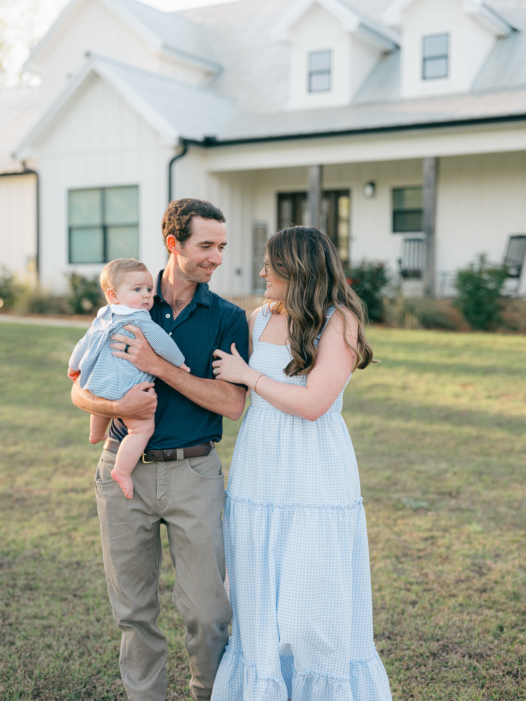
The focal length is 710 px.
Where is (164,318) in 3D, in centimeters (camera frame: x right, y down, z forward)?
(-39, -13, 283)

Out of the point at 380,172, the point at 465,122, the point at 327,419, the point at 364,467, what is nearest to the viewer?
the point at 327,419

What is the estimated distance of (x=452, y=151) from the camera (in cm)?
1350

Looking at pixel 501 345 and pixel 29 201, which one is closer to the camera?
pixel 501 345

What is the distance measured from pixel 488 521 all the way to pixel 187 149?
38.2 feet

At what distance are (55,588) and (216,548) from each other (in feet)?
6.05

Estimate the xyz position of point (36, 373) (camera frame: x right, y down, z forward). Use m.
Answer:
(-3.13, 0.31, 9.80)

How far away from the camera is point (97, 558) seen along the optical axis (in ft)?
14.8

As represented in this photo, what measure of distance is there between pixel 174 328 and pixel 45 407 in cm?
600

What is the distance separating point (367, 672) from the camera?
263cm

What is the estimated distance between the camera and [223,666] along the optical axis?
107 inches

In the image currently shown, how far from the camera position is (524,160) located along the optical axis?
47.3 ft

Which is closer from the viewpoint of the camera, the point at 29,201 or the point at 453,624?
the point at 453,624

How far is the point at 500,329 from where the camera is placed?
12780mm

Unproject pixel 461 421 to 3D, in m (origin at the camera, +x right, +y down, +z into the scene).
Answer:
(2.10, 0.75, 7.52)

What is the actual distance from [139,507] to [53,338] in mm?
9144

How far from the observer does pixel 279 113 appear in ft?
54.1

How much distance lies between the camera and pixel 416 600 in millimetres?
3987

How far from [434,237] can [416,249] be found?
0.67m

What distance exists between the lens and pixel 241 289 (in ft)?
55.5

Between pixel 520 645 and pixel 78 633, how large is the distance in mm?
2225

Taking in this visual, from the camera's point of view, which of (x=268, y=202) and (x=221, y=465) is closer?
(x=221, y=465)

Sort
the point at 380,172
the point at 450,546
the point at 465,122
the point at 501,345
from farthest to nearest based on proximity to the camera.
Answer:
the point at 380,172, the point at 465,122, the point at 501,345, the point at 450,546
